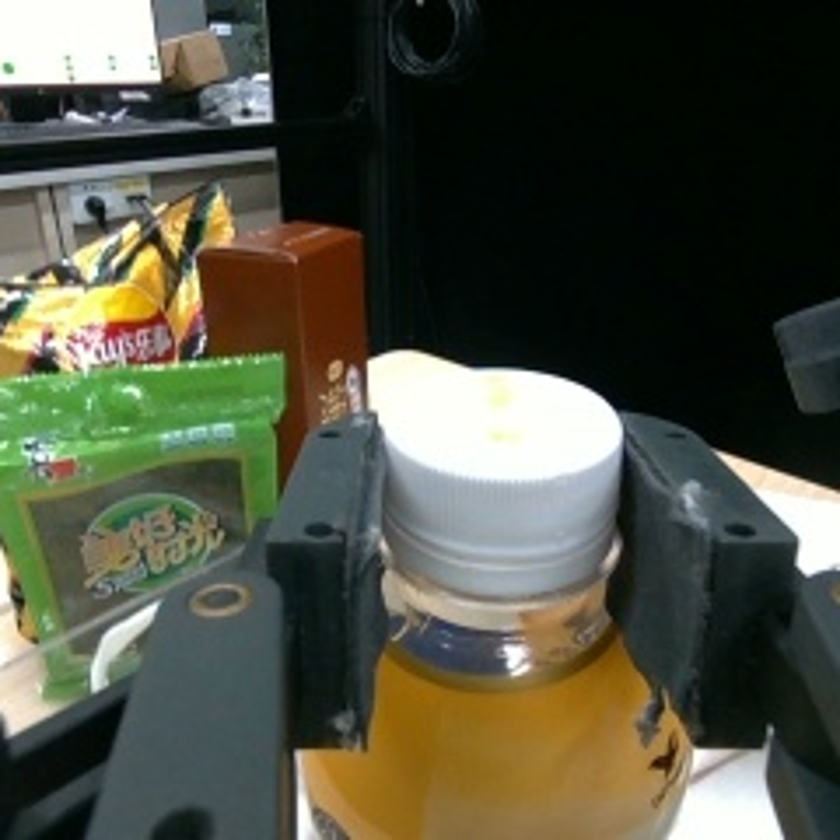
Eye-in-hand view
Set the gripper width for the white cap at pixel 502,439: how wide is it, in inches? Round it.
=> 1 in
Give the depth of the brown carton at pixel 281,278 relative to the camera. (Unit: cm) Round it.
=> 30 cm
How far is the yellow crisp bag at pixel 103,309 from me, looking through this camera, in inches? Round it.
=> 12 in
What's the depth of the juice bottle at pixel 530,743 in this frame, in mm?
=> 84 mm
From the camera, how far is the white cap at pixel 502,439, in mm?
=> 89 mm
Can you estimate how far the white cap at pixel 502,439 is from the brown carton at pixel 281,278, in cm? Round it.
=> 23 cm
